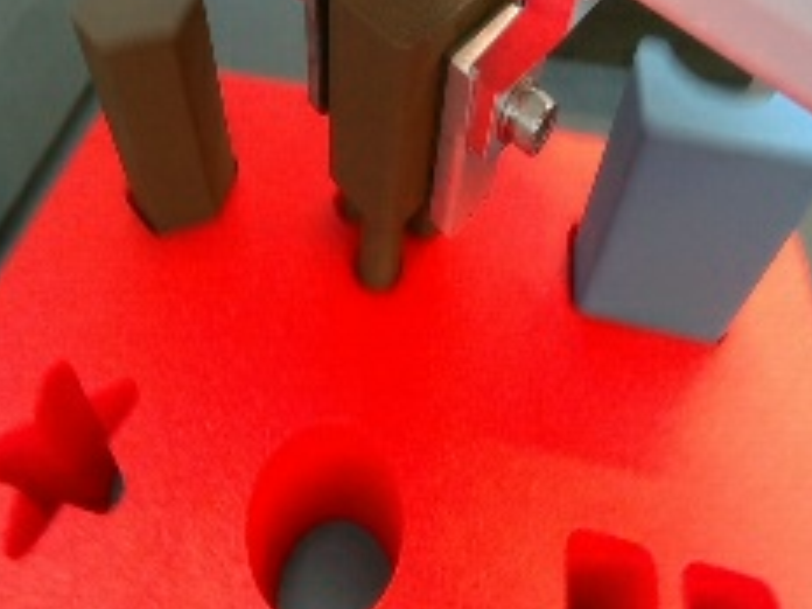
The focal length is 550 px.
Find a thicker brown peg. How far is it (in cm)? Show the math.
Position in the image: (159, 96)
Endpoints: (103, 104), (220, 80)
Size in pixels = √((220 − 103)² + (104 − 80)²) = 119 px
Real size ≈ 3.1 cm
Depth = focal length × real size / size in pixels = 550 × 3.1 / 119 = 14.3 cm
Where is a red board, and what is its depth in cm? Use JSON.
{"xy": [173, 551], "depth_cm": 12.1}
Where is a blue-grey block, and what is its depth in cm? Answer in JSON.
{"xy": [687, 183], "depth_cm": 11.9}
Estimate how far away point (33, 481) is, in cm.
14.3
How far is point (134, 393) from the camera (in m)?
0.143
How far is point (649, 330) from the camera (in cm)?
14.8
